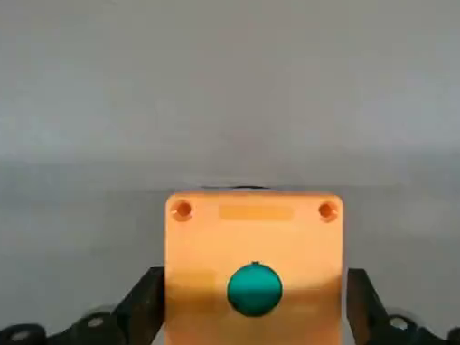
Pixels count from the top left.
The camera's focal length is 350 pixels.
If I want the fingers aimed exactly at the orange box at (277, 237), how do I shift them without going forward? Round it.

0.01 m to the right, 0.02 m up

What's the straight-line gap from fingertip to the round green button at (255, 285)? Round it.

approximately 0.02 m

